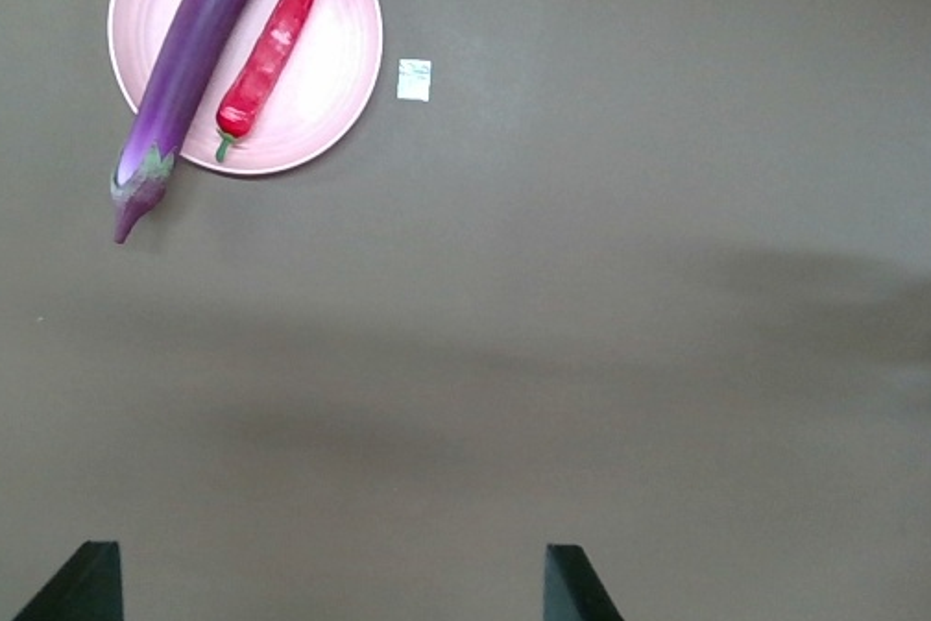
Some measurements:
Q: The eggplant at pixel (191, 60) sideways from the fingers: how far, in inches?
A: left: 4.9 inches
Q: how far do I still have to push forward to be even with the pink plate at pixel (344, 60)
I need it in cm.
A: 39.2 centimetres
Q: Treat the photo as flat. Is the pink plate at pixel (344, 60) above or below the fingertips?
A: above
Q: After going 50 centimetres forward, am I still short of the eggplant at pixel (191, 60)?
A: no
